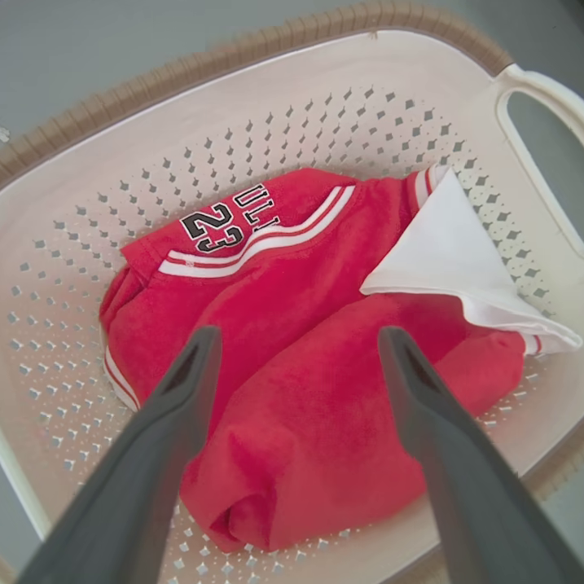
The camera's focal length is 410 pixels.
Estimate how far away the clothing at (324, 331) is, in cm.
23.5
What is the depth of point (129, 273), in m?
0.256
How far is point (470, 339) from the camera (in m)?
0.210
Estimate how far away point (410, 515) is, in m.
0.188
